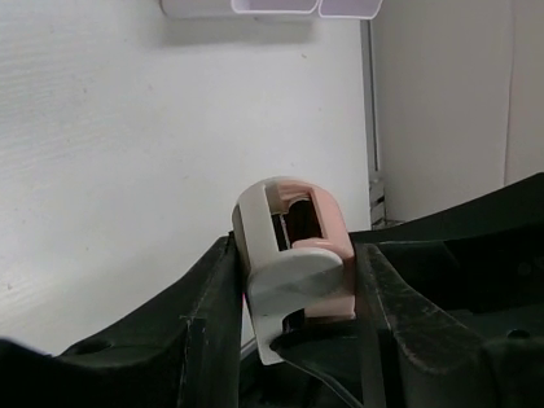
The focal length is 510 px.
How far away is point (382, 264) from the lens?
4.66 inches

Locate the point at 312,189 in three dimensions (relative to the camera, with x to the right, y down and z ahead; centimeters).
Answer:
(1.1, -0.4, 13.9)

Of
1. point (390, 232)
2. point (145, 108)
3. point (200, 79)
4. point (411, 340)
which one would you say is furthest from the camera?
point (200, 79)

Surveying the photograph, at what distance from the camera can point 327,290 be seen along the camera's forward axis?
0.449ft

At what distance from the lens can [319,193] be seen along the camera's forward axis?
13.9 cm

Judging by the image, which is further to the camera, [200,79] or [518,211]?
[200,79]

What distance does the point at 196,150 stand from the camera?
417mm

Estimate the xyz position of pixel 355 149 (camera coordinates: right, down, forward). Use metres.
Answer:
(0.101, -0.065, 0.602)

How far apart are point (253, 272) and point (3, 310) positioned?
0.256m

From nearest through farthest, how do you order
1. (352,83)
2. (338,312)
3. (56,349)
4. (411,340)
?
(411,340) → (338,312) → (56,349) → (352,83)

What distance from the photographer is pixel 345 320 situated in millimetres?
152

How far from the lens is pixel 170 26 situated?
38.1cm

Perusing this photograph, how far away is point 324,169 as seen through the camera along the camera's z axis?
557mm

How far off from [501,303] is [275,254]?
0.113 meters

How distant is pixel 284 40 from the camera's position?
477mm

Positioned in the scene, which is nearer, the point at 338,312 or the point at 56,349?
the point at 338,312

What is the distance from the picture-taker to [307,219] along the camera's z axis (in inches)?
5.41

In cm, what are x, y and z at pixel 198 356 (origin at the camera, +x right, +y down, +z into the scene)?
(-1.2, 2.6, 8.8)

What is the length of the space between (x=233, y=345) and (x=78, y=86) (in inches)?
10.57

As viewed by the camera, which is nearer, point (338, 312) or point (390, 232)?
point (338, 312)

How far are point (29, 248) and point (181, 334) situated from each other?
0.919ft

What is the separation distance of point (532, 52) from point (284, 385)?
17.83 inches

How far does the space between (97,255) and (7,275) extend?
5.8 cm
